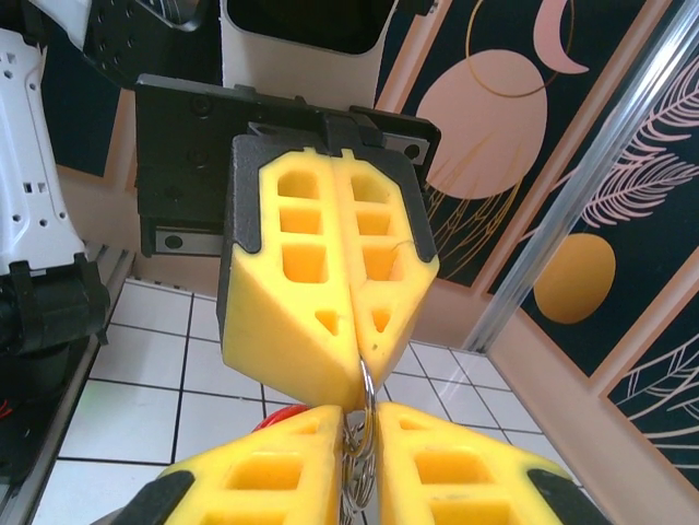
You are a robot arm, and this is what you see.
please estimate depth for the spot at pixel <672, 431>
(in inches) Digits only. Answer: 23.8
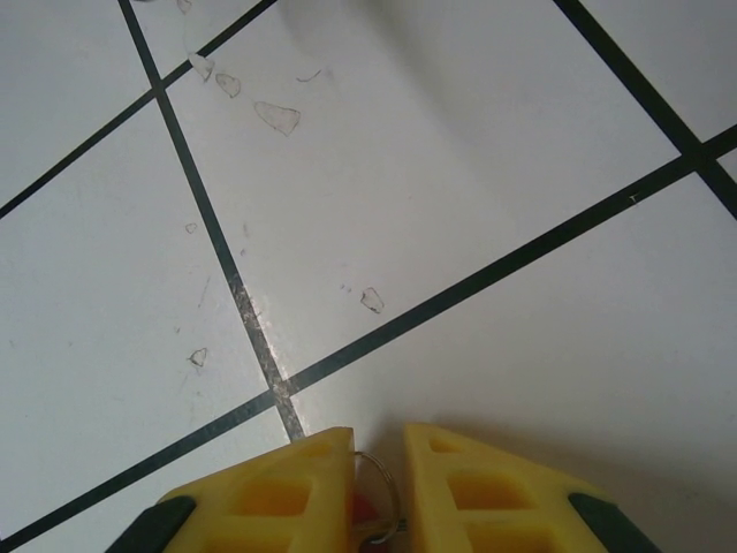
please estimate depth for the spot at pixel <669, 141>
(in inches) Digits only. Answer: 3.5
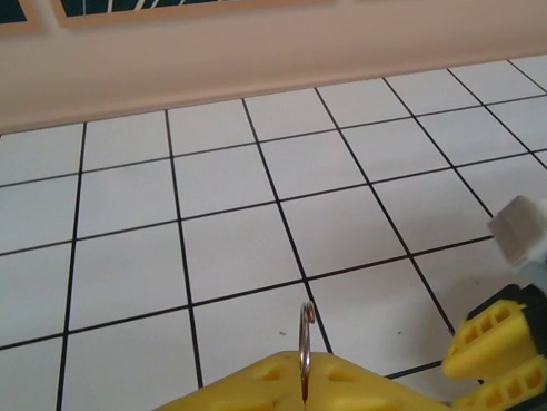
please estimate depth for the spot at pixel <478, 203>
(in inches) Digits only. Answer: 17.2
